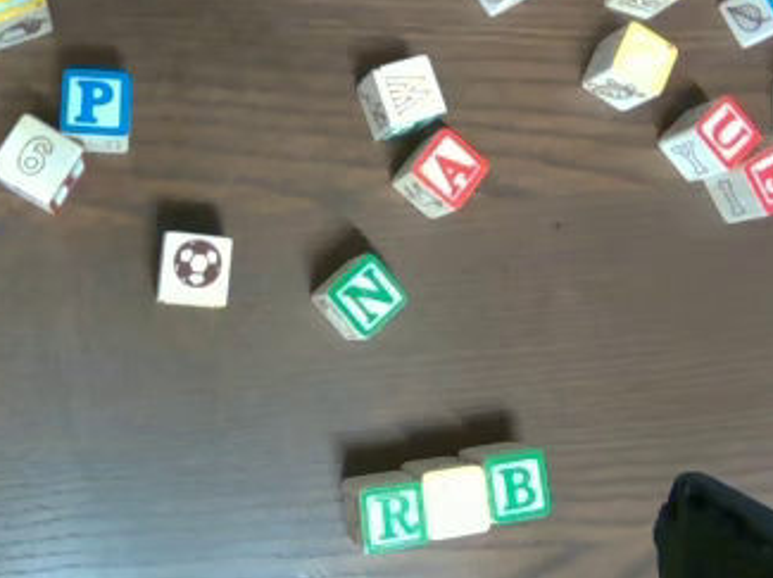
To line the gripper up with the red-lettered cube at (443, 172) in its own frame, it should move 0.079 meters to the right and 0.058 meters down.
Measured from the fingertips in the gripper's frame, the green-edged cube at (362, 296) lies 0.039 meters to the right, 0.104 meters down and 0.237 meters forward.
